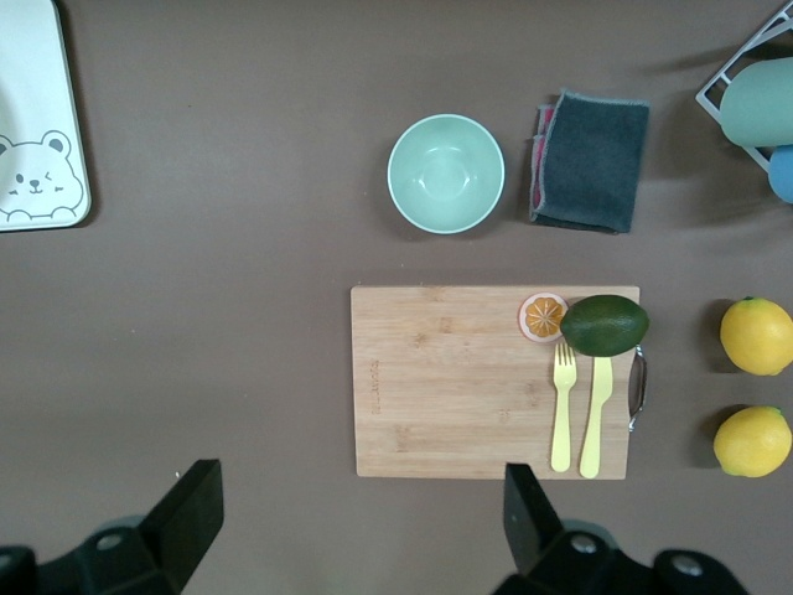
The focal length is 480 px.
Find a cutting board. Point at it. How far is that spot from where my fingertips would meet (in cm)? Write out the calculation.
Where the fingertips would meet: at (368, 474), depth ~ 16.4 cm
Cutting board: at (459, 378), depth ~ 57.0 cm
Forward = object depth - fingertip depth = 57.0 - 16.4 = 40.6 cm
Right of the fingertips ~ 8.1 cm
Down from the fingertips ~ 3.4 cm
Distance = sqrt(forward**2 + right**2 + down**2) = sqrt(40.6**2 + 8.1**2 + 3.4**2) = 41.5 cm
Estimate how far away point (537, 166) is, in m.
0.523
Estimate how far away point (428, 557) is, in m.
0.624
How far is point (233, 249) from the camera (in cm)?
57.6
